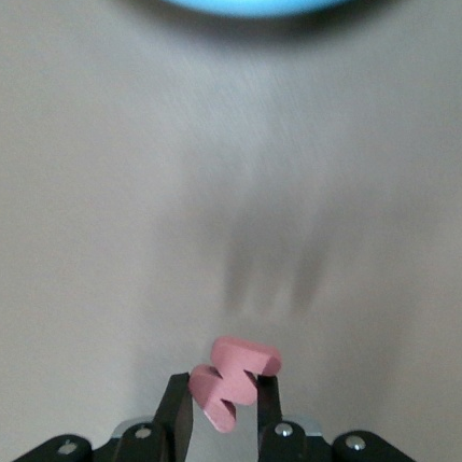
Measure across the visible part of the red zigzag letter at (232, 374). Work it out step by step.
Physical size ≈ 3.1 cm
Edge pixels: (204, 411), (257, 343)
Size in the image = √((257 − 204)² + (411 − 343)²) = 86 px
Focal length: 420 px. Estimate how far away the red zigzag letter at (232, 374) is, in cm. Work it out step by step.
Depth = focal length × physical size ÷ size in the image = 420 × 3.1 ÷ 86 = 15.1 cm
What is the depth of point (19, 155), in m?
0.198
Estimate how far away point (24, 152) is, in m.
0.197
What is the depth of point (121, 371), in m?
0.211
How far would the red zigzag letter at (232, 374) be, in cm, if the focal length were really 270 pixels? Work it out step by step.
Depth = focal length × physical size ÷ size in the image = 270 × 3.1 ÷ 86 = 9.7 cm
